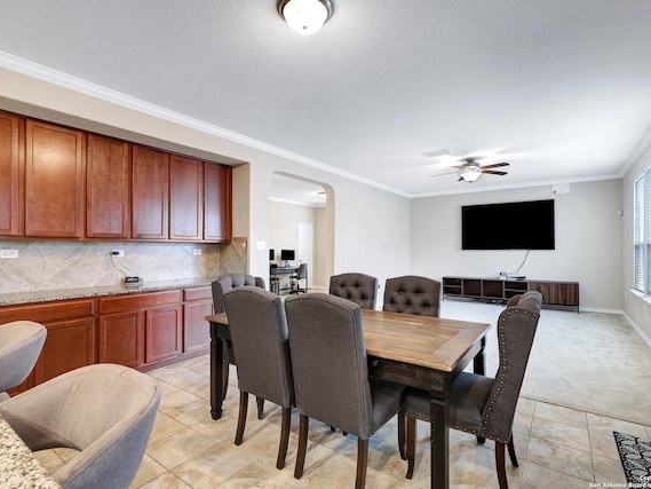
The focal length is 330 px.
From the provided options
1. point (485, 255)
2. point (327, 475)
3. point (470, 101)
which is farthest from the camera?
point (485, 255)

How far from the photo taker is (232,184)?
4.44m

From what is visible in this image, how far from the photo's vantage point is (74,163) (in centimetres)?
307

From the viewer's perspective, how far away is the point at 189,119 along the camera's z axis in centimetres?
354

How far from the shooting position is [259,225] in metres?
4.32

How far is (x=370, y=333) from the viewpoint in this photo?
2.07 metres

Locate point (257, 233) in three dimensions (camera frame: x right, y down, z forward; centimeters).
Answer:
(-88, -15, 431)

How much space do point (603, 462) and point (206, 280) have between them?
13.1 ft

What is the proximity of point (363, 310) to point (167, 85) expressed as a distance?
2542 mm

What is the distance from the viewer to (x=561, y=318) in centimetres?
595

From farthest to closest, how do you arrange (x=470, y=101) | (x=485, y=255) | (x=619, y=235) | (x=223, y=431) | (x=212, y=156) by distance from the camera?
(x=485, y=255) → (x=619, y=235) → (x=212, y=156) → (x=470, y=101) → (x=223, y=431)

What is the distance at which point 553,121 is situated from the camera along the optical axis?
3725 millimetres

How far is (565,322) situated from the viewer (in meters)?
5.70

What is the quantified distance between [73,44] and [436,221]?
7618 mm

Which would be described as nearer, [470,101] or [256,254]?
[470,101]

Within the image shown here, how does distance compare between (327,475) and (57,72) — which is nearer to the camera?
(327,475)

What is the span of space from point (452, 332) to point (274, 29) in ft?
7.36

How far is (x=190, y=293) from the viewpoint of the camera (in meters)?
3.77

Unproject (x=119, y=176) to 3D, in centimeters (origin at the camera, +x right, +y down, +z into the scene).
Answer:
(-211, -69, 339)

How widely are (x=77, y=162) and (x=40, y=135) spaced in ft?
1.05

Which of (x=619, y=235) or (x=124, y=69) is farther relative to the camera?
(x=619, y=235)

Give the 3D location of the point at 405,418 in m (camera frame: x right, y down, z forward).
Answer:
(0.51, 1.11, 2.15)

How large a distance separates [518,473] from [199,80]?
3521mm
